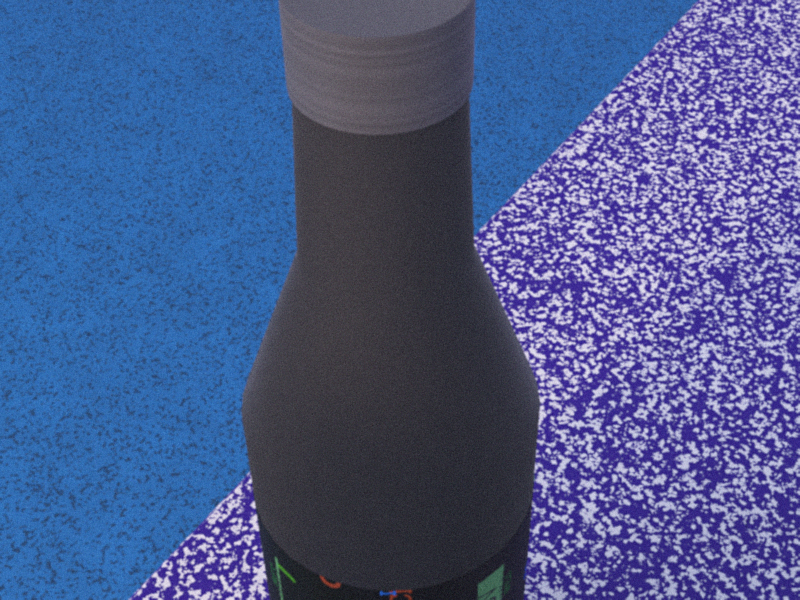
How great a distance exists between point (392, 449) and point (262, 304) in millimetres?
1631

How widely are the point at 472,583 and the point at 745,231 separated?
0.288m

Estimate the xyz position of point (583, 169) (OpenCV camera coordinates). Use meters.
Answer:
(0.077, -0.055, 0.535)

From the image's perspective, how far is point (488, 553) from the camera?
254mm

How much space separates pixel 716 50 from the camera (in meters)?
0.599

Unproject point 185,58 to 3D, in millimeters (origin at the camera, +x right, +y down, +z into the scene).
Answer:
(-391, -440, 2326)

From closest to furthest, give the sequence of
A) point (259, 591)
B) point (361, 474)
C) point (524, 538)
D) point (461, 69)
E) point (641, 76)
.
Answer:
point (461, 69), point (361, 474), point (524, 538), point (259, 591), point (641, 76)

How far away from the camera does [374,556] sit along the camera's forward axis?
244 mm

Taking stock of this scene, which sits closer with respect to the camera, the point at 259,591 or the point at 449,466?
the point at 449,466

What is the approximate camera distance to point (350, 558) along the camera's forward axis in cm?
24.6

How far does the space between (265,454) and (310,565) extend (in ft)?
0.087

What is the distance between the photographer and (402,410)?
226 mm

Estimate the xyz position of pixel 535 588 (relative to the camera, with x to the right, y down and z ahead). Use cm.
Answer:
(4.1, 8.7, 38.6)

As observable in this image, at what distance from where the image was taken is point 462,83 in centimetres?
19.6

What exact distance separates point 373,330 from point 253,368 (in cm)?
4.1

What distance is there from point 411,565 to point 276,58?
2144 millimetres

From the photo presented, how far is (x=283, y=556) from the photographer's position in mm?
260

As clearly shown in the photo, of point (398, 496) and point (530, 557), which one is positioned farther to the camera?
point (530, 557)

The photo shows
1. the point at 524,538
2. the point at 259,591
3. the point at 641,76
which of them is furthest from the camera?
the point at 641,76

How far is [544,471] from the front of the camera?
1.373 ft

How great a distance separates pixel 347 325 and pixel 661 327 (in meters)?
0.267

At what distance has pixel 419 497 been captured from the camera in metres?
0.234

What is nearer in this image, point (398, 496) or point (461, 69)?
point (461, 69)
